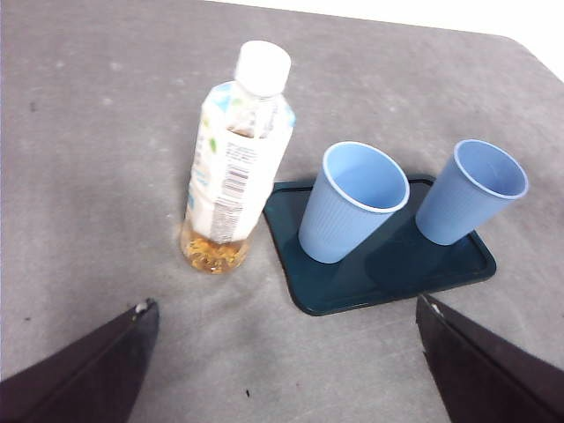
For horizontal centring in the image, the tray near (x=397, y=264) has to move to the left.
Decreasing the gripper's distance from the blue cup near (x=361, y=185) requires a lateral move to the right.
Along the image's vertical axis, the tray near (x=397, y=264) is displaced from the blue cup in this direction: down.
